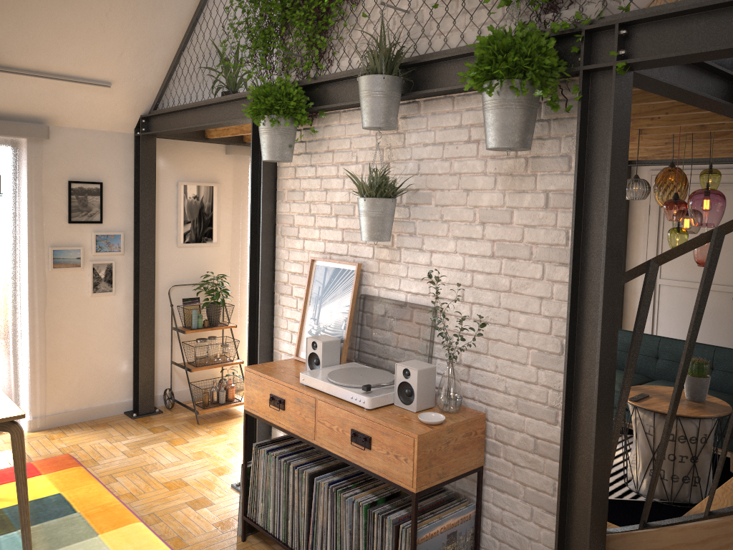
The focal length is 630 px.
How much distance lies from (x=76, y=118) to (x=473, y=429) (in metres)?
3.93

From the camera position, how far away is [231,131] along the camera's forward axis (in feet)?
17.3

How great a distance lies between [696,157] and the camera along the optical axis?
239 inches

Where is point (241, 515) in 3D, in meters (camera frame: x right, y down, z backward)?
(-0.68, 1.46, -3.46)

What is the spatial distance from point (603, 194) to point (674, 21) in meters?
0.61

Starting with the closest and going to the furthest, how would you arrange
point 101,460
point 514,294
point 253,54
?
point 514,294 < point 253,54 < point 101,460

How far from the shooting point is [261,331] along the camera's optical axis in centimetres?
393

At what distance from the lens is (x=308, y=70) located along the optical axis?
3553 millimetres

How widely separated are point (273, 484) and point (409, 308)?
45.0 inches

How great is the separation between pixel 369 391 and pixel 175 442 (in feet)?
8.60

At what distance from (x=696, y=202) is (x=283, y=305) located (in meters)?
2.74

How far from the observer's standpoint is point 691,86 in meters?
2.77

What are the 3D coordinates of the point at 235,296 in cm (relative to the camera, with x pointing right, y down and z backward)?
(-124, 46, -600)

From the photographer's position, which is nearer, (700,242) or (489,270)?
(700,242)

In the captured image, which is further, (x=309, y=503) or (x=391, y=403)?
(x=309, y=503)

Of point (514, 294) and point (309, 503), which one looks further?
point (309, 503)

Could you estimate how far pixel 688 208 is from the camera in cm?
420

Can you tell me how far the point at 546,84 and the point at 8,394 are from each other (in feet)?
14.5

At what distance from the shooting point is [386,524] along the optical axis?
261cm

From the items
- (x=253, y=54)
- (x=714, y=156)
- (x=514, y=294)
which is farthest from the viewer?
(x=714, y=156)

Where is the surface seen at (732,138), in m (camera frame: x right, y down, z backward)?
(2.56, -0.76, -4.43)

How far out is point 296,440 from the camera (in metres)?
3.42

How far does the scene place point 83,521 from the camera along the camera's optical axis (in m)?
3.56
